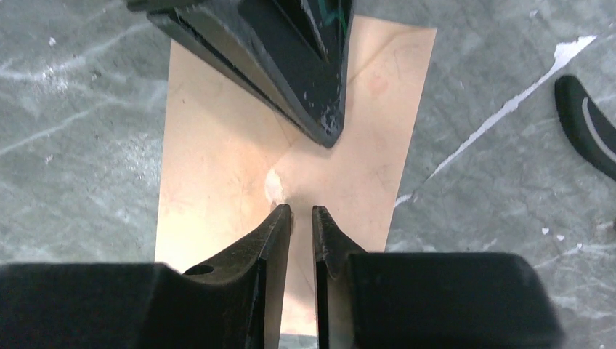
Q1. What is the projected distance from the fingertips to the black curved tool handle at <589, 129> along the approach direction? Report lengths in mm. A rough figure will do.
A1. 30

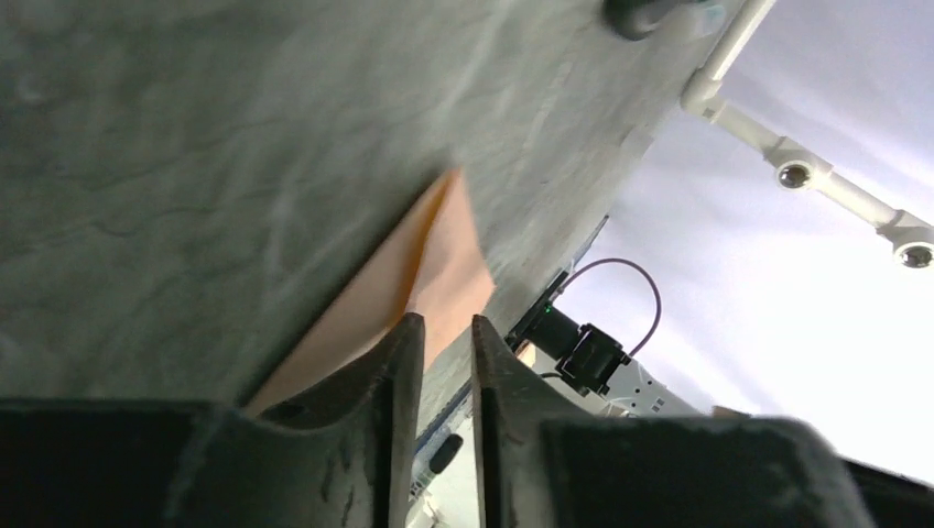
Q2. What is the projected distance from the fingertips to the paper at <426, 277> along the approach direction? Report lengths in mm. A rough figure will do.
A2. 11

